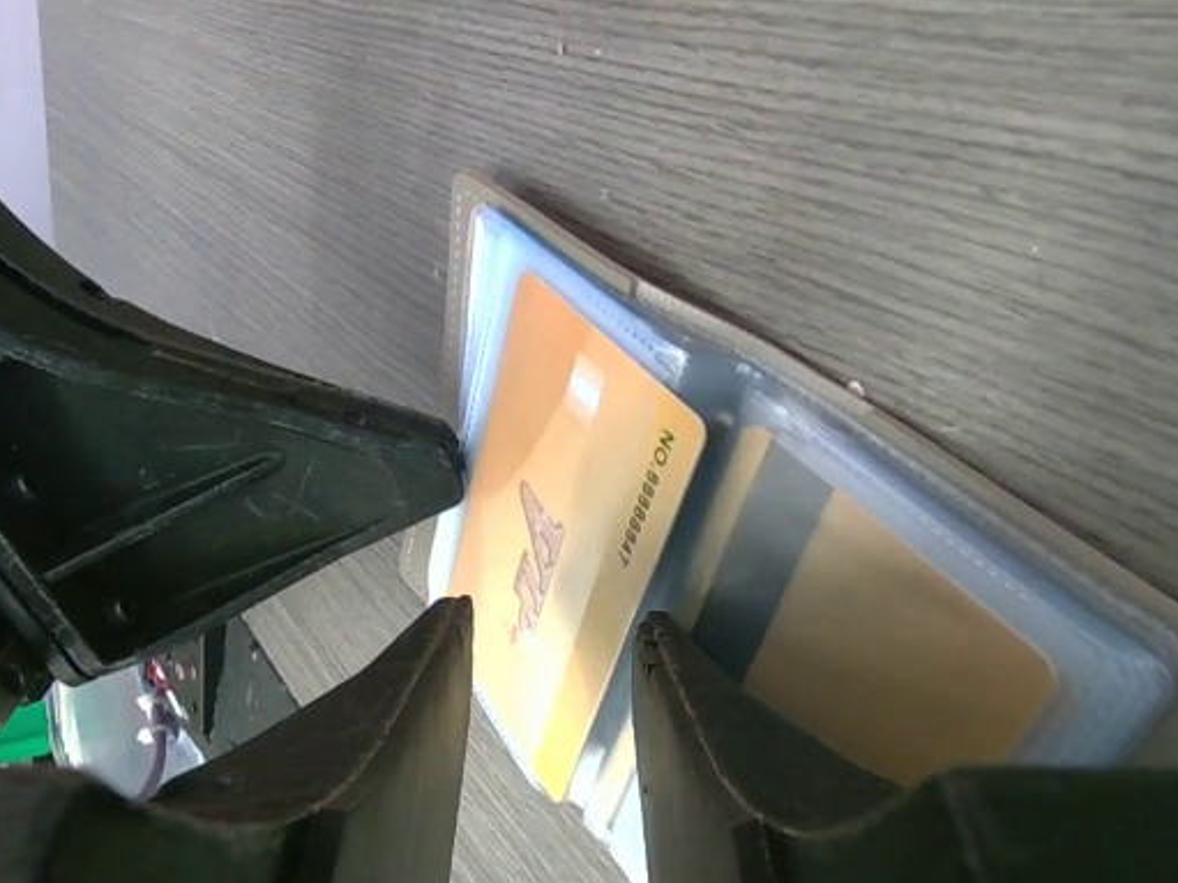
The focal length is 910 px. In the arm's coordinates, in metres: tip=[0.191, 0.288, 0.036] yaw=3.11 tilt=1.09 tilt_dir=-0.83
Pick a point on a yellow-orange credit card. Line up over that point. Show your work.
Yellow-orange credit card: pixel (591, 448)
Where the gripper would land: (595, 614)
Offset right in the picture ≈ 0.000 m
Offset up in the picture ≈ 0.029 m
Picture right, in the arm's axes = (cos(yaw), sin(yaw)) = (cos(3.11), sin(3.11)) = (-1.000, 0.032)
Picture up, in the arm's axes = (-sin(yaw), cos(yaw)) = (-0.032, -1.000)
Move = offset right × picture right + offset up × picture up = 0.000 × (-1.000, 0.032) + 0.029 × (-0.032, -1.000) = (-0.001, -0.029) m
Target = tip + move = (0.191, 0.288) + (-0.001, -0.029) = (0.190, 0.259) m
Distance to move = √((-0.001)² + (-0.029)²) = 0.029 m
Lined up before moving (within 0.02 m)? 0.029 ≥ 0.02, so no
